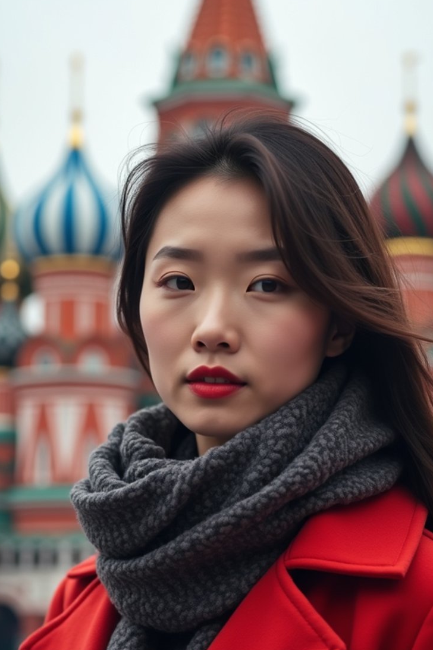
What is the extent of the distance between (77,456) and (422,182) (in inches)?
354

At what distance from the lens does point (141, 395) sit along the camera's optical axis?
1200 inches

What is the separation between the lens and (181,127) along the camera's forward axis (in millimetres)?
2536

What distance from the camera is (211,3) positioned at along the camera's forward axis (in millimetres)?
31606

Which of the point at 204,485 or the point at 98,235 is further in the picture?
the point at 98,235

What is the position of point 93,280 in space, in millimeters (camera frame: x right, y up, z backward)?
(-2533, 926, -30258)

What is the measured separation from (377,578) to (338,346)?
0.38 m

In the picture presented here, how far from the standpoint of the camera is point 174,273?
6.87 feet

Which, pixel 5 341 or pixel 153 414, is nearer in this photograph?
pixel 153 414

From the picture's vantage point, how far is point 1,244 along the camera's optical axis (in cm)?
3508

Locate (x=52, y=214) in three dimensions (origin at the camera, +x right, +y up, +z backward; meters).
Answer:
(-3.38, 2.27, -30.28)

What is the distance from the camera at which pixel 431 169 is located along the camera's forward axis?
30824 millimetres

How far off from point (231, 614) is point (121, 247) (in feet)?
2.85

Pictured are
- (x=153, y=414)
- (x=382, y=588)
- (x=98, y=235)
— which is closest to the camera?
(x=382, y=588)

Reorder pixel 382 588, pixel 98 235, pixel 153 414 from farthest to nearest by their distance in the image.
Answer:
pixel 98 235
pixel 153 414
pixel 382 588

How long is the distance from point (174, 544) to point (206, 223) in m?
0.46

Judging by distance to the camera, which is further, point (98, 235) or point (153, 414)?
point (98, 235)

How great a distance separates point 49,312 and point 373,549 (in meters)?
28.3

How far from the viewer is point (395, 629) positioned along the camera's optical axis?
73.3 inches

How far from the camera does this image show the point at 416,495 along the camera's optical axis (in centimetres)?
209

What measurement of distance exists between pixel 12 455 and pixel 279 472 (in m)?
29.2

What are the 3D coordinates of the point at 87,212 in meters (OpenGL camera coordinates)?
(-2.66, 2.31, -30.24)

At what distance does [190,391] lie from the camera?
2069 mm
